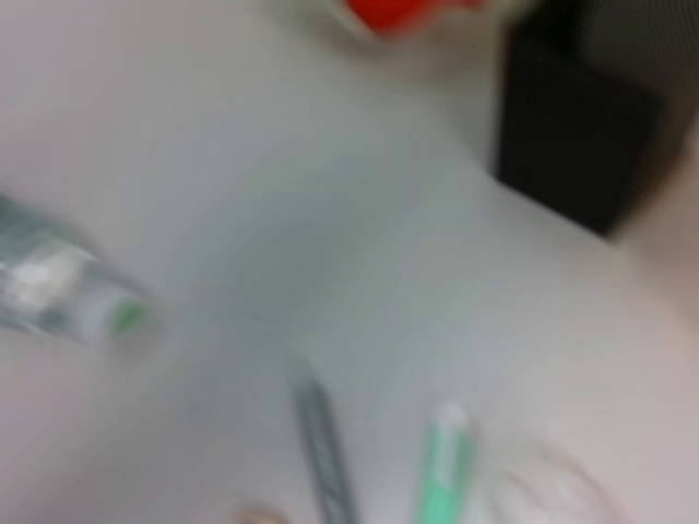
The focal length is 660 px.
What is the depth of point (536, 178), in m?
0.327
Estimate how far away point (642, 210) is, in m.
0.335
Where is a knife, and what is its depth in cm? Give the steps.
Position in the image: (443, 463)
Edge pixels: (425, 461), (471, 467)
Size in pixels = sqrt((471 - 425)**2 + (467 - 461)**2) = 46 px
Physical size ~ 2.0 cm
Depth = focal length * physical size / size in pixels = 660 * 2.0 / 46 = 28.7 cm
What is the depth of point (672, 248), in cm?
32.5
